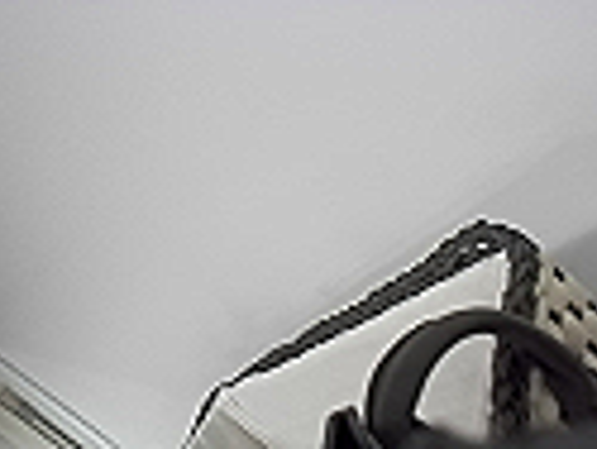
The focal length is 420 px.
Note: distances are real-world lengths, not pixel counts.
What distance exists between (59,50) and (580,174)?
49.0 cm

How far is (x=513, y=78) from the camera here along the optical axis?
0.884ft

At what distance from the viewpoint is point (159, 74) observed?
396mm

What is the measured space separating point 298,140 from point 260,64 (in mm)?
71

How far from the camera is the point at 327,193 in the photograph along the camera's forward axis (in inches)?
15.35

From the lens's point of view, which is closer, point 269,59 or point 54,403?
point 269,59

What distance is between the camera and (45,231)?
2.241 feet

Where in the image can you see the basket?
(594, 346)

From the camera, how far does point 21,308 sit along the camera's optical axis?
37.18 inches

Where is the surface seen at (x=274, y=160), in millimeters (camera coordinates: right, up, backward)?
(-22, 61, -394)

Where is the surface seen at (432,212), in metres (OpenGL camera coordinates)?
(0.113, 0.010, -0.351)

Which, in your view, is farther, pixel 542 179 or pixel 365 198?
pixel 365 198

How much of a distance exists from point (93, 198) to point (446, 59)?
1.572 ft

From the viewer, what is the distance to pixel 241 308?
1.840ft

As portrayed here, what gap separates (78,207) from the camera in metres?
0.597

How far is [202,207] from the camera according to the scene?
47.9 centimetres

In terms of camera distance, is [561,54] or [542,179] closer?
[561,54]

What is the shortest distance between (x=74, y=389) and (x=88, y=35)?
105.7 centimetres
